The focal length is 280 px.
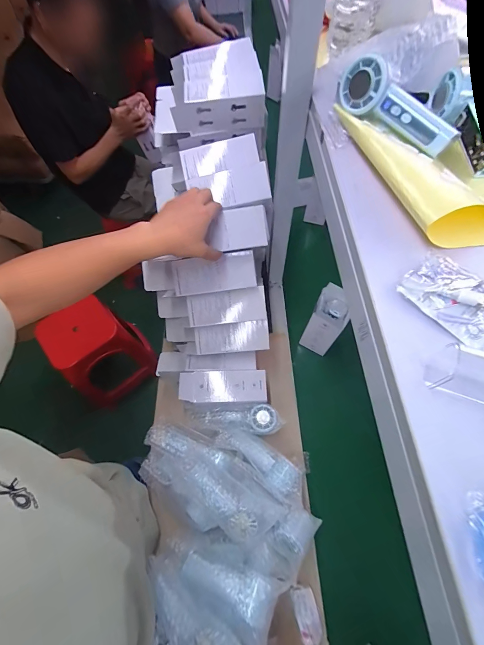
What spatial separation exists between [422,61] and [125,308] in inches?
70.23

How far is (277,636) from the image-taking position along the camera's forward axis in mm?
476

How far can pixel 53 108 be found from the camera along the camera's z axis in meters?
1.169

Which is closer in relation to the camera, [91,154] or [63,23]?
[63,23]

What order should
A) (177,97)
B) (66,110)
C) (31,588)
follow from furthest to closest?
1. (66,110)
2. (177,97)
3. (31,588)

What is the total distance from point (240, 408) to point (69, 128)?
1482 millimetres

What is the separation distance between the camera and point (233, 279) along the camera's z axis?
55.3cm

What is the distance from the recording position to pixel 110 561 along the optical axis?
0.991ft

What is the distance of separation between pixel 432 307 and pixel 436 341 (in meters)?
0.031

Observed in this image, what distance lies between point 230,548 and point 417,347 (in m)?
0.500

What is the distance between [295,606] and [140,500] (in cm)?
33.8

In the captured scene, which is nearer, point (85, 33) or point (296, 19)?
point (296, 19)

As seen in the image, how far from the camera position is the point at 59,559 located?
0.233 meters

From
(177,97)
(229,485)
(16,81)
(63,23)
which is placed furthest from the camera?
(16,81)

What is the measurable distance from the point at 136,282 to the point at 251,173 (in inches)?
56.46

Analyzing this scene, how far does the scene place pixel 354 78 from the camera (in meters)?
0.343

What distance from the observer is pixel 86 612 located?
0.238 m

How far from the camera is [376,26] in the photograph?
444 millimetres

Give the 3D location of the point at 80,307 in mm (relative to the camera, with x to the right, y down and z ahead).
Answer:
(-687, -64, 1187)

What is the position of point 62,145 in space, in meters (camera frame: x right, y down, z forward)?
(-0.852, -0.842, 1.322)

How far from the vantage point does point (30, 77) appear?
103.6 cm

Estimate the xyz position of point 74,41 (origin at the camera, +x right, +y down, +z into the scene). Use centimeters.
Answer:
(-57.6, -96.4, 95.6)

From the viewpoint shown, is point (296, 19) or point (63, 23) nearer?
point (296, 19)
